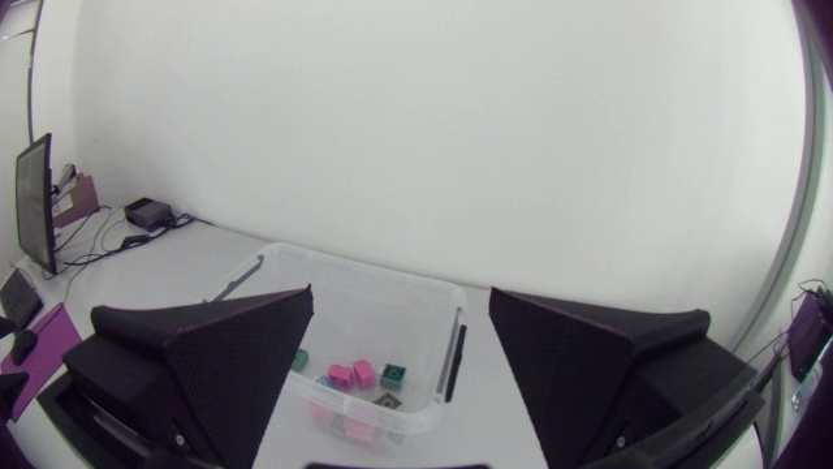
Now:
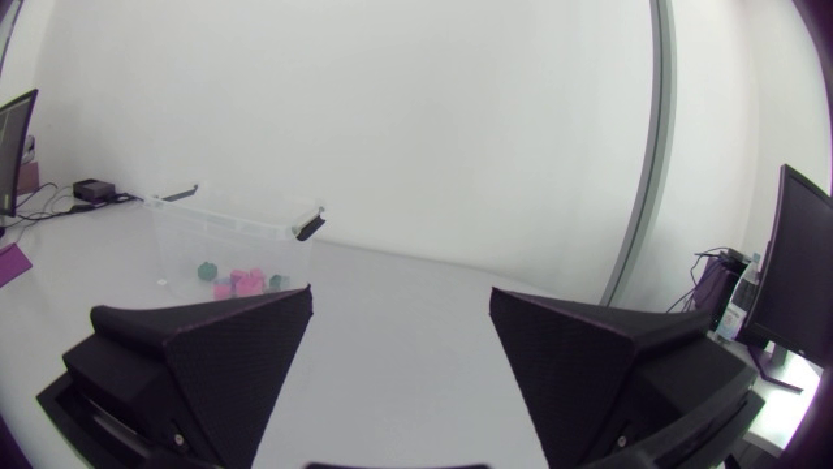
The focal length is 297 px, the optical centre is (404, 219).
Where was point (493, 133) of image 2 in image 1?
[650, 149]
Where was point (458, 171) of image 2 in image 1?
[609, 197]
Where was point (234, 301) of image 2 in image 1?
on the gripper
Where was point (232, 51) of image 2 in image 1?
[285, 38]
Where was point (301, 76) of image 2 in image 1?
[391, 65]
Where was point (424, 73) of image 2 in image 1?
[569, 62]
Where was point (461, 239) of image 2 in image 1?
[600, 276]
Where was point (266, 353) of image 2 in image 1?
on the gripper
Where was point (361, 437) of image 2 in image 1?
out of view
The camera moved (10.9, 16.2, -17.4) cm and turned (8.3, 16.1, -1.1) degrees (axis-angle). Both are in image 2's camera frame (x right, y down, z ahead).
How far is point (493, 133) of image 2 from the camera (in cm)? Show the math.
Same point in image 1: (650, 149)
Lens distortion: too large to triangulate
Depth by eye ≈ 71.1 cm
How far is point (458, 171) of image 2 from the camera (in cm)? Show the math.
Same point in image 1: (609, 197)
Lens distortion: too large to triangulate
Depth by eye ≈ 73.8 cm
